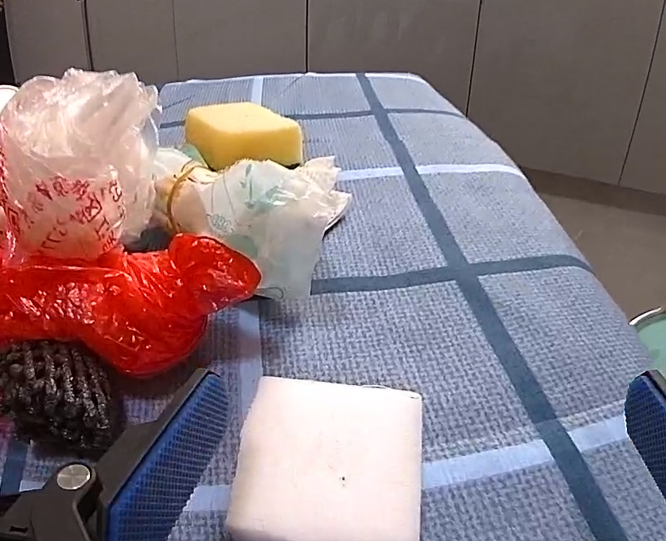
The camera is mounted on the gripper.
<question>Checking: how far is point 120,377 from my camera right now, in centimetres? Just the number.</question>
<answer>19.2</answer>
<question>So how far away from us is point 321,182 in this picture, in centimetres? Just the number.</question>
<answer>25.7</answer>
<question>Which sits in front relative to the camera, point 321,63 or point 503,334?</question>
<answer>point 503,334</answer>
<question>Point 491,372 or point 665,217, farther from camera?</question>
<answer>point 665,217</answer>
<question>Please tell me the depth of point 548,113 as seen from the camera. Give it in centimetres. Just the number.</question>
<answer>105.9</answer>
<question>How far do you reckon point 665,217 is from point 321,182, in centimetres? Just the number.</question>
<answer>124.6</answer>
